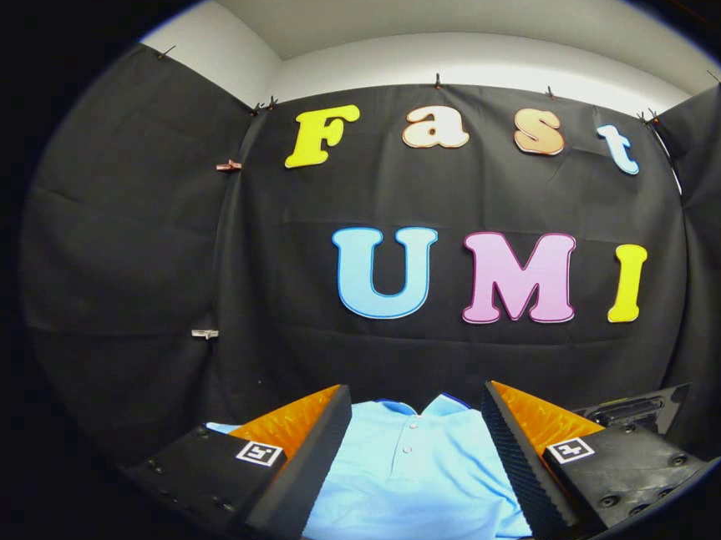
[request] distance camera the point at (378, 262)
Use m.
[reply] Maybe 0.819 metres.
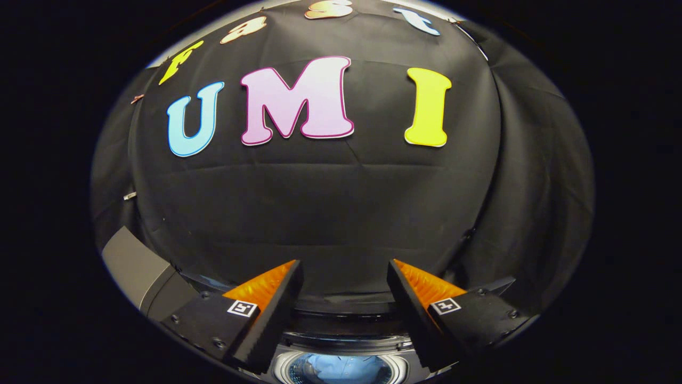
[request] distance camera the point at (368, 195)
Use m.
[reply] Maybe 0.553 metres.
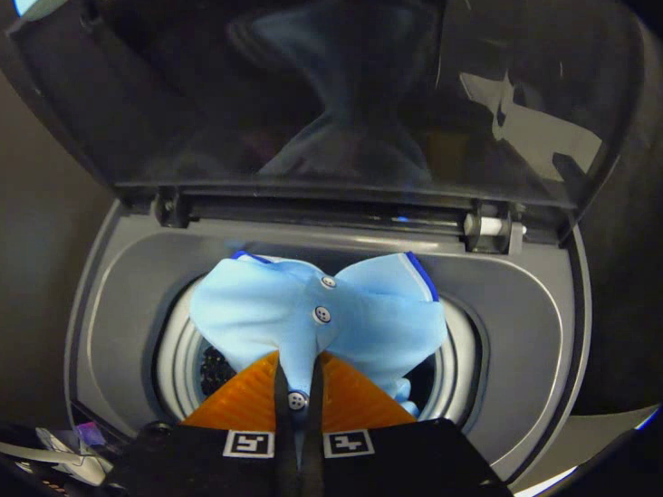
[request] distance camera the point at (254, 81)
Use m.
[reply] Maybe 0.114 metres.
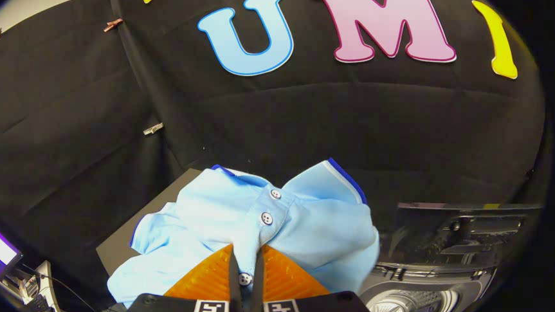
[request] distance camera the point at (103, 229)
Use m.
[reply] Maybe 0.699 metres.
